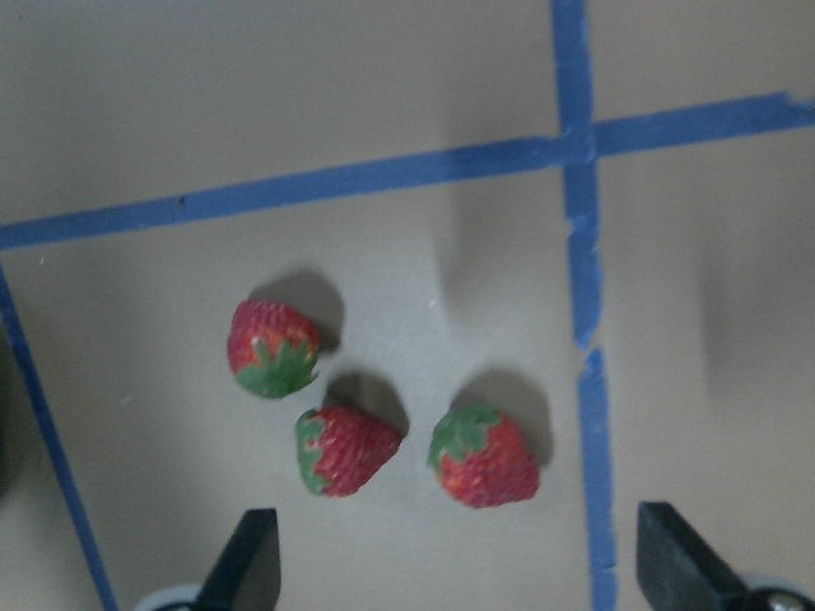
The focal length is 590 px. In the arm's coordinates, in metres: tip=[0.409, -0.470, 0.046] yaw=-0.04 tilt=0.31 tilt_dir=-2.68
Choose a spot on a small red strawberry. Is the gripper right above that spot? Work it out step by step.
Small red strawberry: pixel (273, 344)
Spot straight below the gripper: (472, 468)
Gap right in the image: about -0.064 m
Gap up in the image: about 0.038 m
Image right, in the arm's axes = (cos(yaw), sin(yaw)) = (cos(-0.04), sin(-0.04)) = (0.999, -0.040)
Image up, in the arm's axes = (-sin(yaw), cos(yaw)) = (0.040, 0.999)
Move = gap right * image right + gap up * image up = -0.064 * (0.999, -0.040) + 0.038 * (0.040, 0.999) = (-0.062, 0.041) m
Target = tip + move = (0.409, -0.470) + (-0.062, 0.041) = (0.347, -0.429) m
Distance to move = sqrt((-0.062)^2 + 0.041^2) = 0.074 m
Lined up (within 0.02 m)? 0.074 >= 0.02, so no
